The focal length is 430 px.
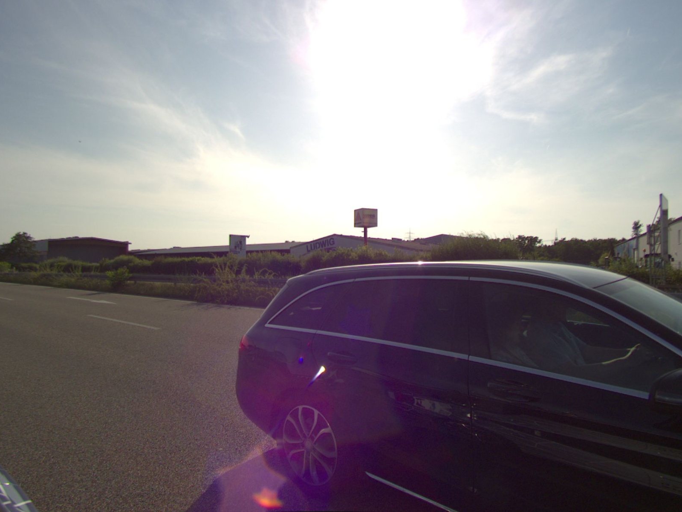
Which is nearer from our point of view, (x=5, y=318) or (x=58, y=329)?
(x=58, y=329)

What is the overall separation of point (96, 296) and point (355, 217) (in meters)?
34.5

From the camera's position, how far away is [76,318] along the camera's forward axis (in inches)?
433

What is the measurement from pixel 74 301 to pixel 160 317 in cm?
754

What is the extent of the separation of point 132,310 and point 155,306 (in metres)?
0.88

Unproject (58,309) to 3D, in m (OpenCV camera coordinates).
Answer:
(-9.09, 1.68, 13.38)

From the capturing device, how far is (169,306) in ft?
45.3

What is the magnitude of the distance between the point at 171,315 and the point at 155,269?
57136mm

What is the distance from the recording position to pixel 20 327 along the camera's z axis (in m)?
9.60

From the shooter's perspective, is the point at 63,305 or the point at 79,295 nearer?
the point at 63,305

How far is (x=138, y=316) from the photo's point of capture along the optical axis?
37.2 ft

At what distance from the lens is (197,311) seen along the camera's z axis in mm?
12472

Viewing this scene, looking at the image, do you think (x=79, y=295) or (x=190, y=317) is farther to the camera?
(x=79, y=295)

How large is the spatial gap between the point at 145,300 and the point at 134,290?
3.72 m

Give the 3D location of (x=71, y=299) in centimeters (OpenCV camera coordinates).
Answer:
(-1120, 176, 1730)

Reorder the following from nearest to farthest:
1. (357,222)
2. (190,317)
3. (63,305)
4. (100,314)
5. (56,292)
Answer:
(190,317) < (100,314) < (63,305) < (56,292) < (357,222)

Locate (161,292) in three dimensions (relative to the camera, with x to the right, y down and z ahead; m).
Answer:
(-7.68, 1.53, 17.95)

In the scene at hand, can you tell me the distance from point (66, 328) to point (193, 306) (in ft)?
14.9

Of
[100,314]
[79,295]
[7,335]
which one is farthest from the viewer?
[79,295]

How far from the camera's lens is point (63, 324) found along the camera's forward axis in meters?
9.98

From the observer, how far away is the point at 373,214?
49.7 metres

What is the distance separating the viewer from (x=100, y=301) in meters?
16.3

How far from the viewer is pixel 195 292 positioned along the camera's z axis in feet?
55.8
